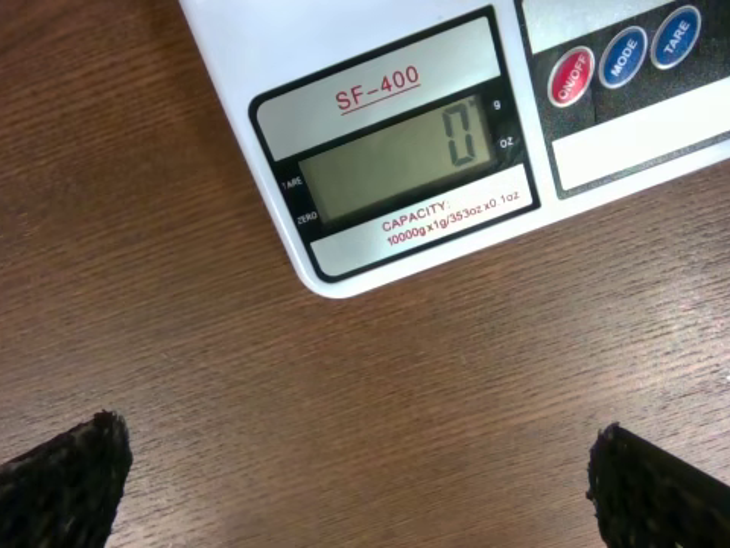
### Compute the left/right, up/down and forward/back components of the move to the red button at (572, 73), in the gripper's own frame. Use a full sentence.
The fingertips will meet the red button at (572, 73) after a gripper-frame move of 56 millimeters right, 63 millimeters up and 73 millimeters forward.

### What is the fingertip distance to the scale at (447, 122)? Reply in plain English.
Straight-line range from the fingertips to the scale at (447, 122): 89 millimeters.

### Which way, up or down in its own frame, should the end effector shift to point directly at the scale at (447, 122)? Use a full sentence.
In gripper coordinates, the vertical direction toward the scale at (447, 122) is up.

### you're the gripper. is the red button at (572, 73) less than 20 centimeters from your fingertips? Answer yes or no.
yes

